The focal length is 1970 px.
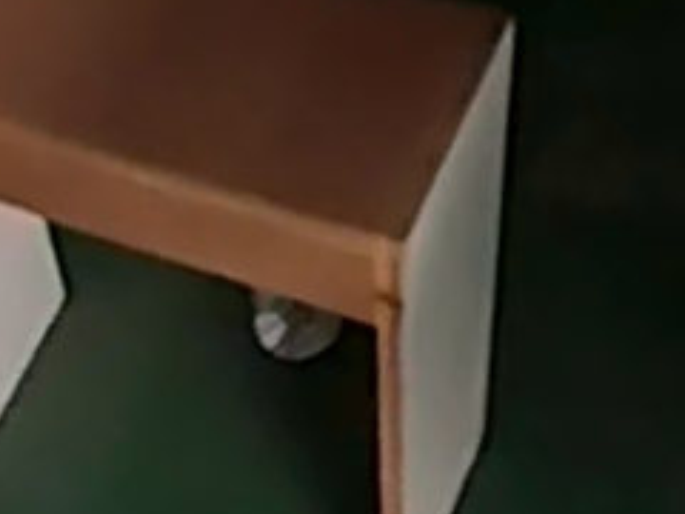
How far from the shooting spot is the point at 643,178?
2.082 m

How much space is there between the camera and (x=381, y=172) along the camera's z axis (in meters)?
1.253

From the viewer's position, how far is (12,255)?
1.763 meters

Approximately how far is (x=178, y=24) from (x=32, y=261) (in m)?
0.525

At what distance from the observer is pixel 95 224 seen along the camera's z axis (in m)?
1.360

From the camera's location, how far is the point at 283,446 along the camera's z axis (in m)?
1.843

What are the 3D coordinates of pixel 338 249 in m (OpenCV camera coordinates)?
(-0.003, -0.004, 1.262)

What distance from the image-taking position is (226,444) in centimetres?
184.6

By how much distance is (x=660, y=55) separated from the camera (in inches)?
79.82

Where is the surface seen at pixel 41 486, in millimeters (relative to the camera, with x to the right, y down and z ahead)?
(-285, 217, 1852)

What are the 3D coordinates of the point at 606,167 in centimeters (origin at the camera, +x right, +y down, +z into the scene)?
(27.6, -9.4, 207.9)

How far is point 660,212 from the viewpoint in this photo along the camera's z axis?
6.837ft

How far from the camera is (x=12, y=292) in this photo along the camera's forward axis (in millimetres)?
1788

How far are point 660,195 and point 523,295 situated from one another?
182mm

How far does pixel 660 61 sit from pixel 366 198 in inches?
33.57

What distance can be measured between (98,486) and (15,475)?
79 millimetres
